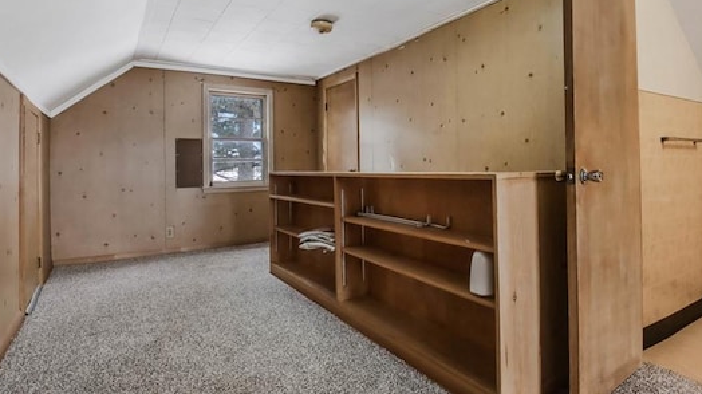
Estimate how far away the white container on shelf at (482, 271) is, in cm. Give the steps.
Edges: (481, 251), (481, 296)
True size ≈ 19.6 cm
Apparent size = 296 − 251 = 45 px
Focal length ≈ 390 px
Distance from the camera = focal length × true size / apparent size = 390 × 19.6 / 45 = 169.9 cm
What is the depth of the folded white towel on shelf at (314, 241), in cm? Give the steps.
Edges: (298, 240), (335, 240)
True size ≈ 29.1 cm
Apparent size = 335 − 298 = 37 px
Distance from the camera = focal length × true size / apparent size = 390 × 29.1 / 37 = 306.7 cm
